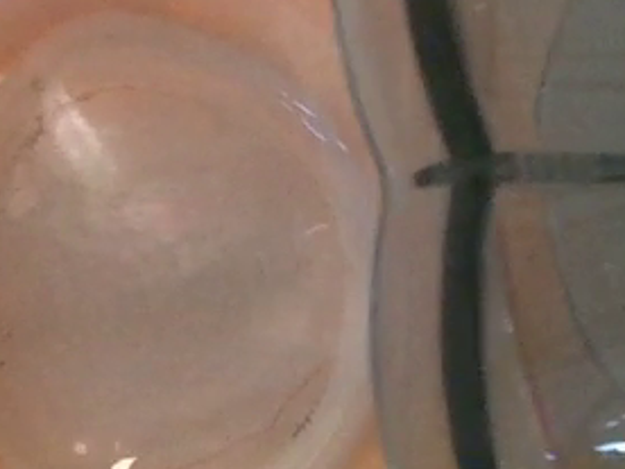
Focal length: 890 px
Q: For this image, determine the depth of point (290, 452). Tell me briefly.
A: Somewhere near 6.0 inches.
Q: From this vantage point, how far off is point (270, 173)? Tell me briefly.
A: Somewhere near 6.3 inches.
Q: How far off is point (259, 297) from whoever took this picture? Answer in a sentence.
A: Point (259, 297) sits about 6.0 inches away.
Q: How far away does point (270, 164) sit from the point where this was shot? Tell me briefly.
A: Maybe 6.3 inches.
